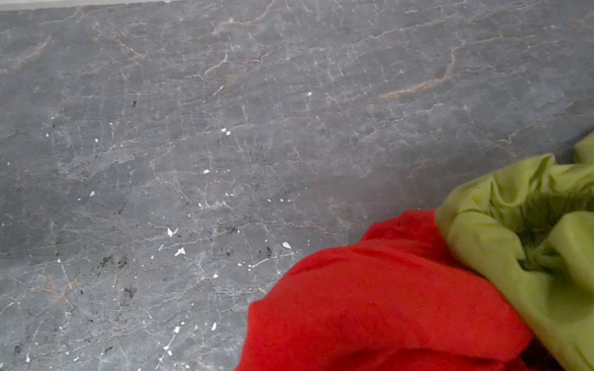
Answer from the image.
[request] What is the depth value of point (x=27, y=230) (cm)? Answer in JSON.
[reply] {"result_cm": 35.1}
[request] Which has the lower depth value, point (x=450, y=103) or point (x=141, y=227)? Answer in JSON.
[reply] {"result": "point (x=141, y=227)"}
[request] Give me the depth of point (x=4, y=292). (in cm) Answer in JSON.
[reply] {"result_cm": 32.1}
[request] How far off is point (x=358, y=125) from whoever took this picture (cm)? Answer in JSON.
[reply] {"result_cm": 39.5}
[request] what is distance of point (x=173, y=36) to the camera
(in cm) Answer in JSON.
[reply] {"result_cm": 46.2}
